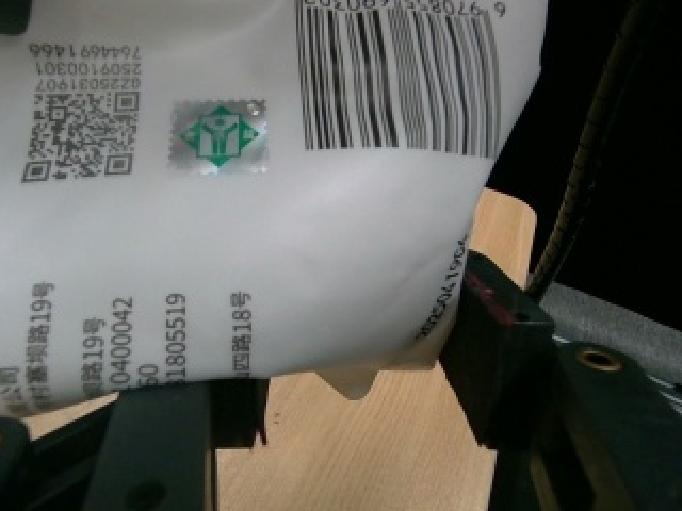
In this photo, does the pouch at column 231, row 213 lie less than 100 mm from the point the shot was taken from? True or false? True.
I want to know how far the spot at pixel column 216, row 167 is from the camera. 63 mm.
The spot at pixel column 35, row 175 — depth? 60 mm.
Depth to the spot at pixel column 224, row 201, please. 62 mm.
Give the depth of the spot at pixel column 65, row 241 relative to the camera. 59 mm.
Camera-to-spot at pixel column 137, row 309 range? 59 mm.
What's the distance from my viewpoint to the spot at pixel column 261, row 126? 65 mm.
Depth estimate for the spot at pixel column 207, row 237, please. 61 mm.
